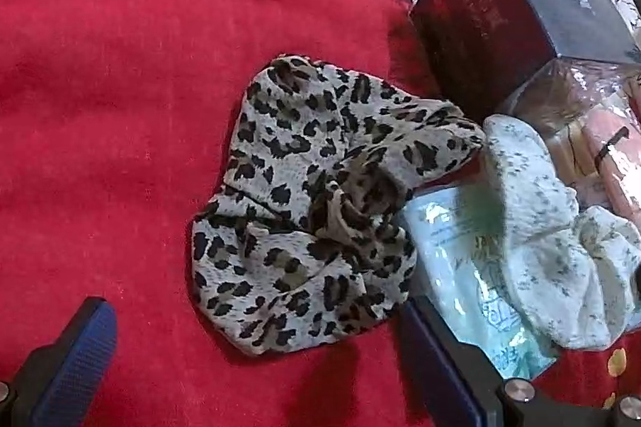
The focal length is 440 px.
(1) Quick check: width of the leopard-print scrunchie seen at [306, 207]?
Solution: 0.064 meters.
(2) Let me know the depth of the pale blue tissue pack.
Solution: 0.124 meters.
(3) How far do you reckon the white flowered scrunchie seen at [555, 228] is from the red floral blanket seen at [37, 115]?
Solution: 0.177 meters.
(4) How far off is the white flowered scrunchie seen at [555, 228] from whoever took this picture?
Solution: 0.116 meters.
